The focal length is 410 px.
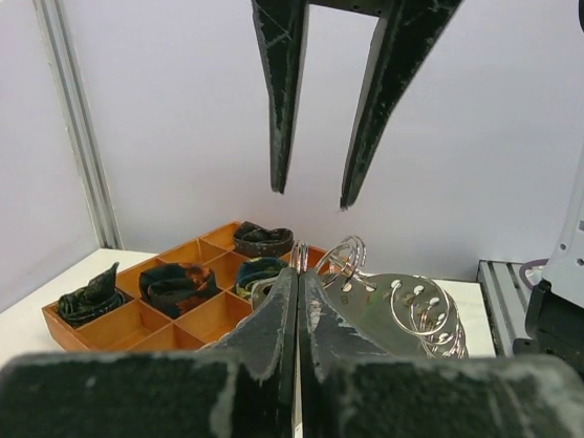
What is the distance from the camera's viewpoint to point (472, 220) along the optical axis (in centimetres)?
66.2

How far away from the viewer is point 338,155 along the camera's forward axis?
2.223ft

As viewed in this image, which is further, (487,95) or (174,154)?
(174,154)

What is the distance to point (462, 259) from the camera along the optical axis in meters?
0.692

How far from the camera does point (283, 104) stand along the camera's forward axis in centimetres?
13.6

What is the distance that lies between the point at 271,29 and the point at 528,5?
22.46 inches

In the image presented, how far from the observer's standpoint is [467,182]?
641mm

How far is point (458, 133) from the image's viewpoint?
616 mm

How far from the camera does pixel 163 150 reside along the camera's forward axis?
763mm

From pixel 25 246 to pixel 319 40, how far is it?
1.923ft

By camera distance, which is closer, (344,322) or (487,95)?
(344,322)

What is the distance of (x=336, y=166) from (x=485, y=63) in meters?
0.268

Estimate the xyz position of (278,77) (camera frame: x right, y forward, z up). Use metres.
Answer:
(-0.004, 0.131, 0.045)

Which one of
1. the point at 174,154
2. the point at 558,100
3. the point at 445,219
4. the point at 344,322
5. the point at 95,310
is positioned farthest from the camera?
the point at 174,154

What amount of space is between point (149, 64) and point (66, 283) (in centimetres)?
40.0

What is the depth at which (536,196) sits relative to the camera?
62.2 cm

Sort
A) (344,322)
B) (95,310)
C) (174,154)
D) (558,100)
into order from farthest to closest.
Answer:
(174,154), (558,100), (95,310), (344,322)

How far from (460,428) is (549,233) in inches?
28.68

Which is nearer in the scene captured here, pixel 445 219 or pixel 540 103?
pixel 540 103

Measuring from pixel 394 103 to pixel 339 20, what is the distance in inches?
20.91

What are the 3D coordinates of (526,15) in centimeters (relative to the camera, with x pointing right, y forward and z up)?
(31.6, 53.8, 27.5)

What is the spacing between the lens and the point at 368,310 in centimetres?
15.5

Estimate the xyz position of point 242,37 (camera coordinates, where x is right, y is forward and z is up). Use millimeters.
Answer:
(-77, 648, 286)
